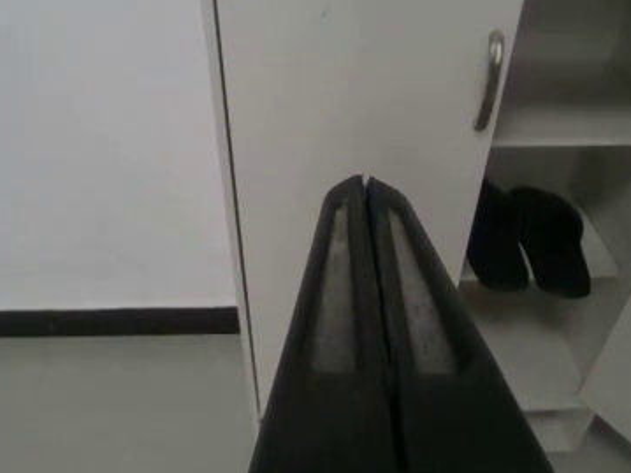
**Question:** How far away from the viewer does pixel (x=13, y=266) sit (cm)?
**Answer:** 96.1 cm

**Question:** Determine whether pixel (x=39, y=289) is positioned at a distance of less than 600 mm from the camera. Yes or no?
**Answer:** No

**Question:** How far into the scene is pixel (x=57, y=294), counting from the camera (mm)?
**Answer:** 1007 mm

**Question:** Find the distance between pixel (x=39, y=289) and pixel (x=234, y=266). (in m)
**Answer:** 0.569 m

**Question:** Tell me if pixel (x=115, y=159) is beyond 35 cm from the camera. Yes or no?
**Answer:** Yes

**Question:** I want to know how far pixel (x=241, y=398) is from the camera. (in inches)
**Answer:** 38.7 in

